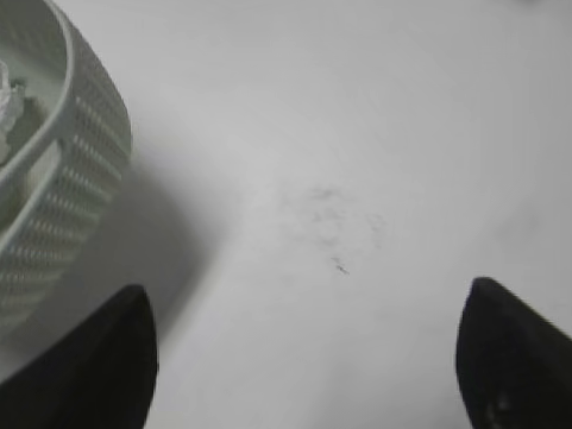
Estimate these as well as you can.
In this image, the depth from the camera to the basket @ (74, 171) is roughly 20 cm.
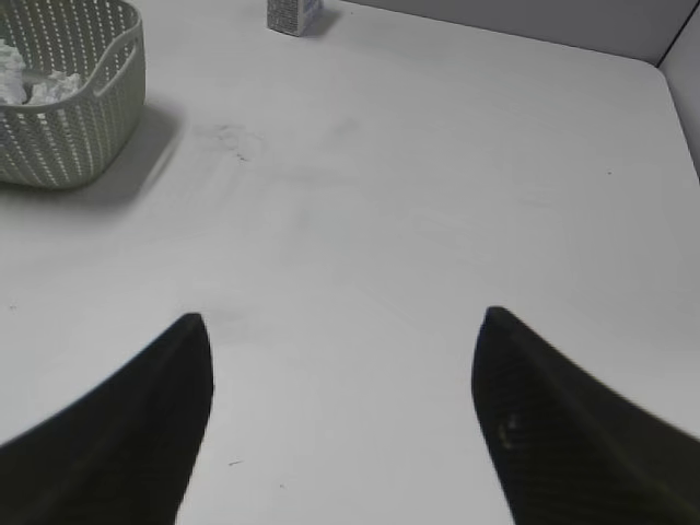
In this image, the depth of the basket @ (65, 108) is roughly 34 cm.
